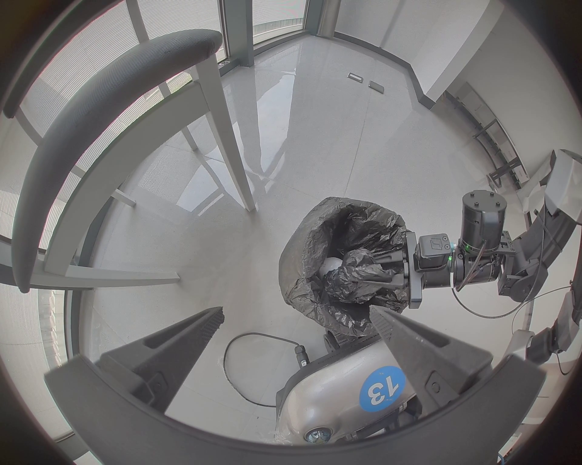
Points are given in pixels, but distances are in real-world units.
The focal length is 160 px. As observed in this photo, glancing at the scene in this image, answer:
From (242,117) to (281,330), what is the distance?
2.747 ft

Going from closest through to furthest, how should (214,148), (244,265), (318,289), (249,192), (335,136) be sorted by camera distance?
(318,289), (249,192), (244,265), (214,148), (335,136)

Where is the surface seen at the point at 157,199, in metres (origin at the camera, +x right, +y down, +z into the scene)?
(-0.492, -0.125, 0.461)

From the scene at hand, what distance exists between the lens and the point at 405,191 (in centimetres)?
57.9

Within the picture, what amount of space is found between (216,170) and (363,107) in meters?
0.854

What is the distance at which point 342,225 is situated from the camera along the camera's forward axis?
28.8cm

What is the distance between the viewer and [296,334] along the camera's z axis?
1.382ft

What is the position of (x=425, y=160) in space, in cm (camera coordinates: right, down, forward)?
(74.3, -40.2, 65.0)

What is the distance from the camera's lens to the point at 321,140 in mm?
587

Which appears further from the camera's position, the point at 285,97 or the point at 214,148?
the point at 285,97

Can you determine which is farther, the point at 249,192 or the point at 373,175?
the point at 373,175

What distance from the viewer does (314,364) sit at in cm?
24.9

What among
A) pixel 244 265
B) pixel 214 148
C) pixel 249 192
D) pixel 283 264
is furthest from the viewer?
pixel 214 148

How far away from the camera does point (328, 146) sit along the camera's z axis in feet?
1.913

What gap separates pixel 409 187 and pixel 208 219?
0.825 m

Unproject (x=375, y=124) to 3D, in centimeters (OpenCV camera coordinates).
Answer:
(44.8, -57.6, 66.0)

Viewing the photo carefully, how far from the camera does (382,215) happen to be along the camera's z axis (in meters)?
0.260

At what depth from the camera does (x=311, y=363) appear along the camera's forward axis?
25.9 centimetres

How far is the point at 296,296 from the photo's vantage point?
0.226 meters

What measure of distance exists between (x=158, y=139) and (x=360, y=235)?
0.343 metres

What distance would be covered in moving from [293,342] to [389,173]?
736 mm

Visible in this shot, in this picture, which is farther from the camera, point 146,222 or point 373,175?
point 373,175

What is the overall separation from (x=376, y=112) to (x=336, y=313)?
3.409ft
